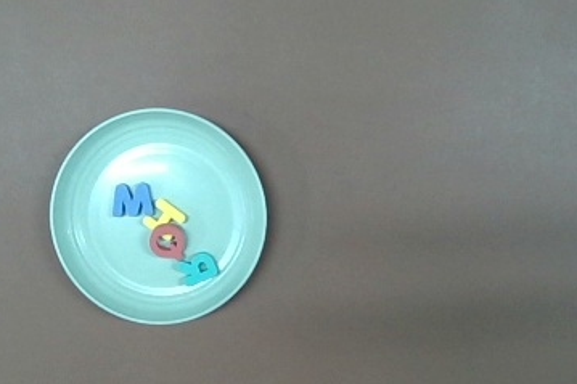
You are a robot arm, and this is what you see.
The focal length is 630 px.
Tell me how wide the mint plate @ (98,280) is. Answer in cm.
about 20.0 cm
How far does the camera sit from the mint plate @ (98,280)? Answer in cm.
about 59.2 cm
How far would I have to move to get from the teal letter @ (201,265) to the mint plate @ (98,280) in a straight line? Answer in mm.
about 99 mm
